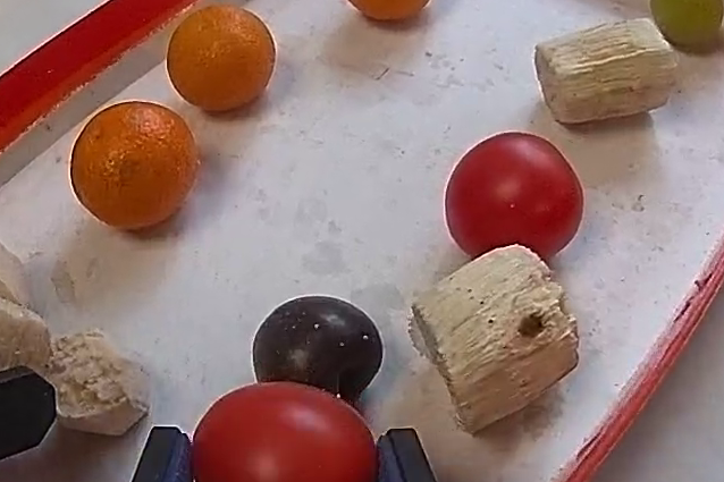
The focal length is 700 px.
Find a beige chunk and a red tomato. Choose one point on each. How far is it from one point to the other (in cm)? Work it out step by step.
Beige chunk: pixel (496, 329), depth: about 12.3 cm
Red tomato: pixel (281, 457), depth: about 11.1 cm
Difference in the image plane: about 4.4 cm
Depth difference = 12.3 - 11.1 = 1.2 cm
Distance = sqrt(difference in the image plane^2 + depth difference^2) = sqrt(4.4^2 + 1.2^2) = 4.6 cm
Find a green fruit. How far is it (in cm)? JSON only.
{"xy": [685, 1], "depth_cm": 18.3}
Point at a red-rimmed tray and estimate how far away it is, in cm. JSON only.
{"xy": [331, 170], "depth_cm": 19.8}
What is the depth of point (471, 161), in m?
0.157
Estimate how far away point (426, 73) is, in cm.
21.4
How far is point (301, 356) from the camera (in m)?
0.141
